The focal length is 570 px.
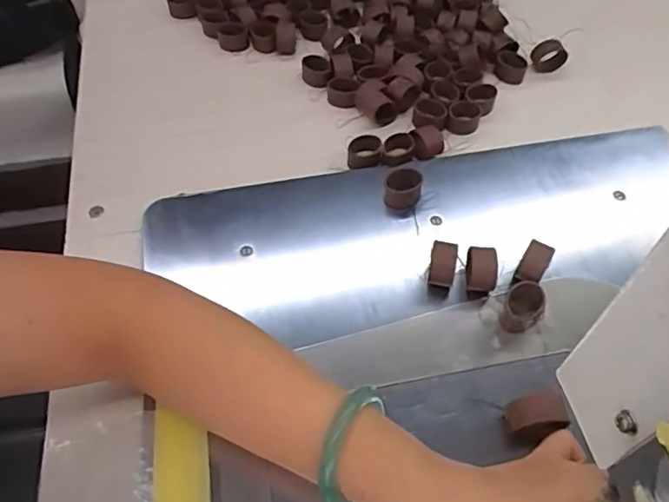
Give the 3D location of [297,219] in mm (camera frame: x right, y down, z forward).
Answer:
(-30, -26, 466)

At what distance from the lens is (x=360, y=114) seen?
1.735 ft

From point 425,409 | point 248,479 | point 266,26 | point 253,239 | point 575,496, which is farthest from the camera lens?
point 266,26

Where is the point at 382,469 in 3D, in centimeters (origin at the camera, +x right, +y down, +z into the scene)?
(2.5, 11.5, 30.2)

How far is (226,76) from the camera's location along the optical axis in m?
0.561

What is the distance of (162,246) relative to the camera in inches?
17.84

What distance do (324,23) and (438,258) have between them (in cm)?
31.1

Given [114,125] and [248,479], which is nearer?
[248,479]

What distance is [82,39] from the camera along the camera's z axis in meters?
0.629

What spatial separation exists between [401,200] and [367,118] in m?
0.110

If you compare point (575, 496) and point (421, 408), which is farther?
point (421, 408)

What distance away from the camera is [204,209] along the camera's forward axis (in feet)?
1.513

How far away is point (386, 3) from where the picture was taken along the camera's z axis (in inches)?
23.41

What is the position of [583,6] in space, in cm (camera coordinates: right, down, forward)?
(32.4, -31.8, 74.6)

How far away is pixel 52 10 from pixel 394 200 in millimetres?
459

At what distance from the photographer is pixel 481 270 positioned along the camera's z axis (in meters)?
0.396

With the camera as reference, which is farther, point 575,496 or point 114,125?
point 114,125

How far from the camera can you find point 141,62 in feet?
1.914

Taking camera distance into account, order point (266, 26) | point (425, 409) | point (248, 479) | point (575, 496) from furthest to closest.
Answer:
point (266, 26), point (425, 409), point (248, 479), point (575, 496)

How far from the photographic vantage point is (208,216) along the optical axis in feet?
1.511

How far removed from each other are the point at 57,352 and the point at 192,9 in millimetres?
436

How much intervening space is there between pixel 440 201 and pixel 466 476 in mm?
241

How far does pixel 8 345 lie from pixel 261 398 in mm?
129
